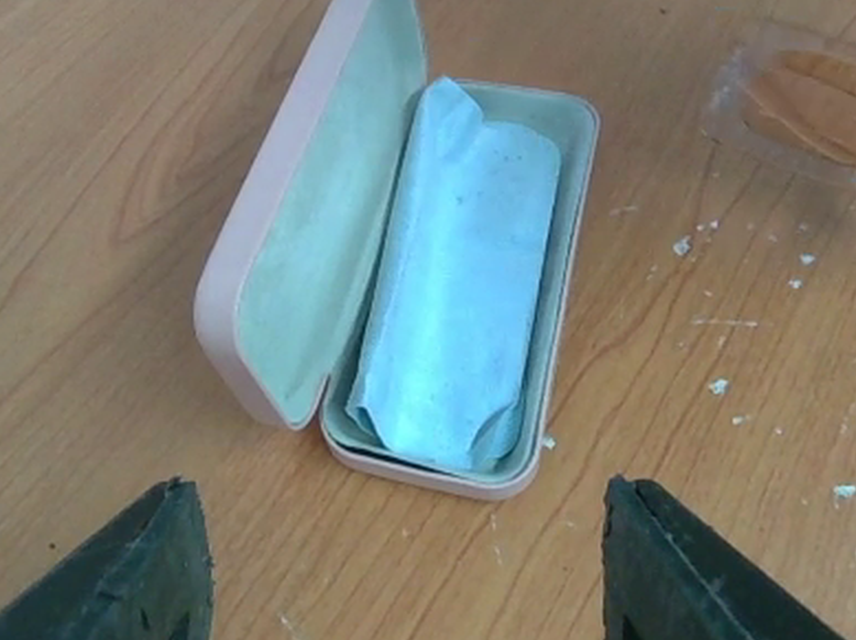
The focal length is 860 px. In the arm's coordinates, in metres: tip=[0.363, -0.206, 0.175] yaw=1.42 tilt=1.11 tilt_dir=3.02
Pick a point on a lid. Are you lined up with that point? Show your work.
Lid: pixel (282, 289)
Going straight down, the gripper lands: below the image
Error right in the image ~ -0.040 m
Error up in the image ~ 0.103 m
Image right, in the arm's axes = (cos(yaw), sin(yaw)) = (cos(1.42), sin(1.42)) = (0.150, 0.989)
Image up, in the arm's axes = (-sin(yaw), cos(yaw)) = (-0.989, 0.150)
Move = error right * image right + error up * image up = -0.040 * (0.150, 0.989) + 0.103 * (-0.989, 0.150) = (-0.108, -0.024) m
Target = tip + move = (0.363, -0.206) + (-0.108, -0.024) = (0.255, -0.230) m
Length of the move = sqrt((-0.108)**2 + (-0.024)**2) = 0.111 m
Lined up (within 0.02 m)? 0.111 >= 0.02, so no
